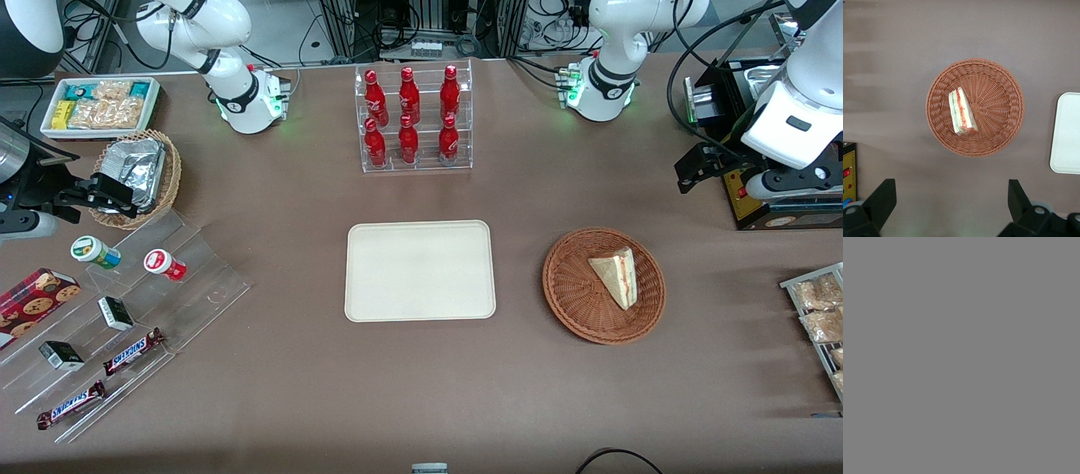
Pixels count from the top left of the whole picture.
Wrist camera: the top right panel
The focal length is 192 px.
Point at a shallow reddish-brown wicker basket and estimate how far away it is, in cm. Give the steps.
Position in the image: (998, 106)
Opposite edges: (940, 73), (1009, 142)
Apparent size = sqrt((1009 - 940)**2 + (142 - 73)**2) = 98 px
Actual size ~ 29.1 cm
Depth = focal length * actual size / apparent size = 192 * 29.1 / 98 = 57.0 cm
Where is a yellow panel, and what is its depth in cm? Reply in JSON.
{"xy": [847, 183], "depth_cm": 62.2}
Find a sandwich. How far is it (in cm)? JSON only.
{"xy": [962, 112], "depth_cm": 52.6}
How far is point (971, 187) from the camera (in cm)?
66.2
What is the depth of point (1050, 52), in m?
0.587
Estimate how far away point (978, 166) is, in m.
0.650
